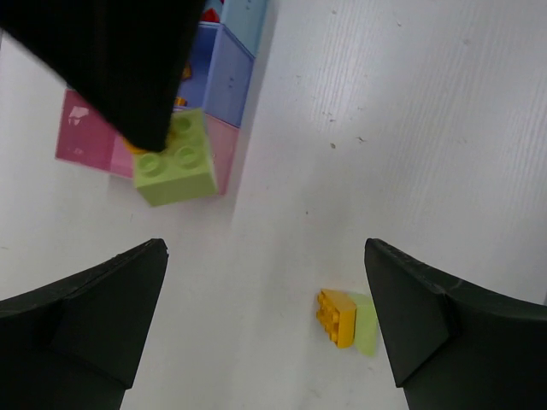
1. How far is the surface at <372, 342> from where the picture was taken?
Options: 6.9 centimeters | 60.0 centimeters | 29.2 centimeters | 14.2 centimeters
29.2 centimeters
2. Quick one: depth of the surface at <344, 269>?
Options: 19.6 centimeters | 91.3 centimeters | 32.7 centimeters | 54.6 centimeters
32.7 centimeters
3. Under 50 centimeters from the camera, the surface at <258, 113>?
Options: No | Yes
Yes
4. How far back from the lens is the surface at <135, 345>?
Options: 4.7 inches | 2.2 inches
4.7 inches
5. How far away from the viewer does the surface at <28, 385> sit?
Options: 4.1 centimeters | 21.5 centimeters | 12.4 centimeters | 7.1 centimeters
7.1 centimeters
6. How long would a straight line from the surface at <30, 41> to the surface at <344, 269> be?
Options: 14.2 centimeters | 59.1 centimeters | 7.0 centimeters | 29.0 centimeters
29.0 centimeters
